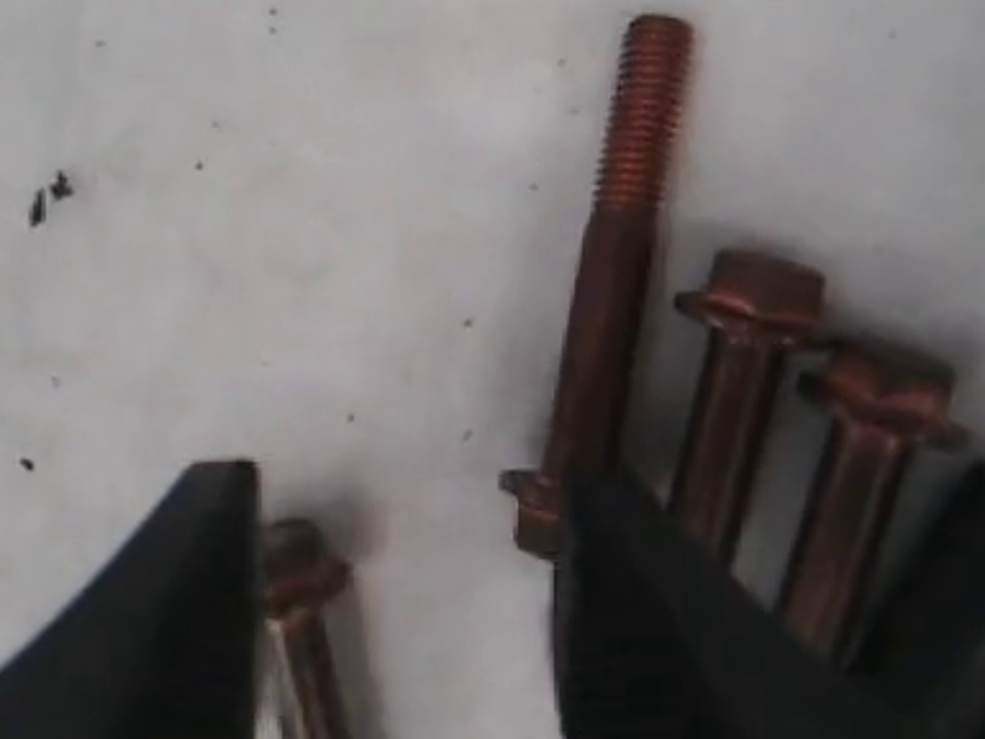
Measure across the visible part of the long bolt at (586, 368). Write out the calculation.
True size ≈ 7.5 cm
Opposite edges: (535, 556), (682, 21)
Size in the image = √((682 − 535)² + (556 − 21)²) = 555 px
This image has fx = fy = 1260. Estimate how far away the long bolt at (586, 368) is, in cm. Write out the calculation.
Depth = focal length × true size ÷ size in the image = 1260 × 7.5 ÷ 555 = 17.0 cm
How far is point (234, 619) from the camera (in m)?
0.103
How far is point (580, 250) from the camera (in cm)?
17.4
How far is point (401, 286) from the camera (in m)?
0.188
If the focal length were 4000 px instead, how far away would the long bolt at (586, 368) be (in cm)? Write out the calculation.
Depth = focal length × true size ÷ size in the image = 4000 × 7.5 ÷ 555 = 54.1 cm
